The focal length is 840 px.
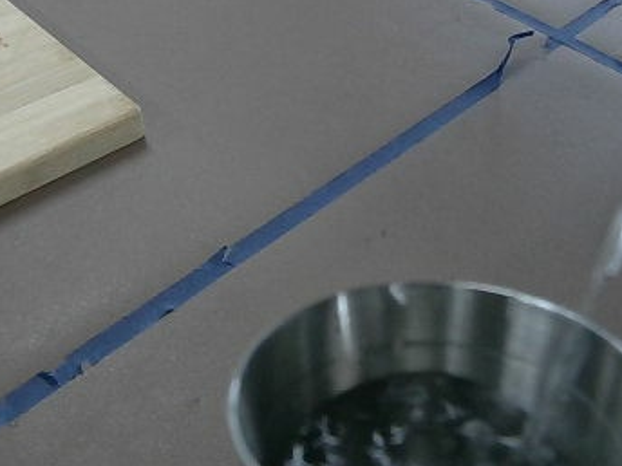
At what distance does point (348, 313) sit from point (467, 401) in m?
0.039

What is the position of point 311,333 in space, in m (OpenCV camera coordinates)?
(0.000, 0.026, 0.222)

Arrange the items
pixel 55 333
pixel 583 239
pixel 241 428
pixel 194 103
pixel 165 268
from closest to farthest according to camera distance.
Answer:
pixel 241 428
pixel 55 333
pixel 165 268
pixel 583 239
pixel 194 103

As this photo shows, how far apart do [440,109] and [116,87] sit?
168 mm

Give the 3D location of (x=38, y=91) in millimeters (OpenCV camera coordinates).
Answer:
(-128, -67, 399)

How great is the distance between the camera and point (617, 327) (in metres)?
0.339

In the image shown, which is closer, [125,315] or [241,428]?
[241,428]

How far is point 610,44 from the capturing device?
48.9 cm

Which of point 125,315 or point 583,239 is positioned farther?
point 583,239

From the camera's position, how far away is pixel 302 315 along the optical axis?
8.54 inches

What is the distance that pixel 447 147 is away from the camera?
16.27 inches

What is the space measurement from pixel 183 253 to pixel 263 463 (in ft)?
0.533

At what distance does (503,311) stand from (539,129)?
231mm

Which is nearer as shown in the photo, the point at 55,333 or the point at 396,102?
the point at 55,333

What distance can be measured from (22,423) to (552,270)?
217mm

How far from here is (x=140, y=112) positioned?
398 mm

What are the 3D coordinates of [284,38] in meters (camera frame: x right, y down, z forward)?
(-0.015, -0.110, 0.472)

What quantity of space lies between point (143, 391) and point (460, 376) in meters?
0.131

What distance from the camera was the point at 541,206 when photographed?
15.21 inches

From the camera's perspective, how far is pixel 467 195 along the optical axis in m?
0.389

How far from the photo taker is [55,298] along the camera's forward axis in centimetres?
33.7

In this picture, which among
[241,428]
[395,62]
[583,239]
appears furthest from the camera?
[395,62]

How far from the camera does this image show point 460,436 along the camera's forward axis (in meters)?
0.218
